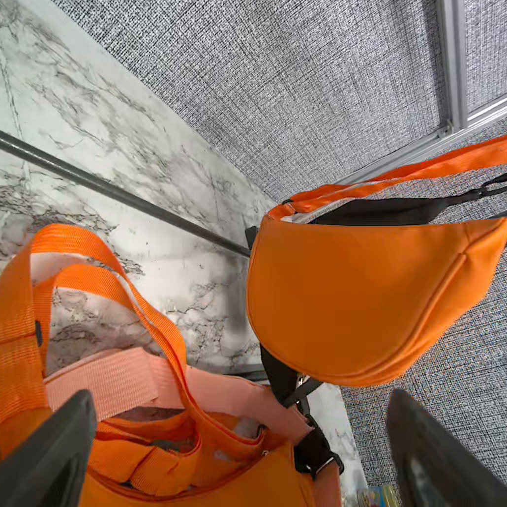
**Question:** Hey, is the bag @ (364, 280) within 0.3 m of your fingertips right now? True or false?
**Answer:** True

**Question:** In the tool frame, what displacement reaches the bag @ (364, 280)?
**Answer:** Right 0.101 m, down 0.069 m, forward 0.147 m

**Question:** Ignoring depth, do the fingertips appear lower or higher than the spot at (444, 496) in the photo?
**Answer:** Higher

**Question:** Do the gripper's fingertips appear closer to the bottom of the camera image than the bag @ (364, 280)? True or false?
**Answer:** True

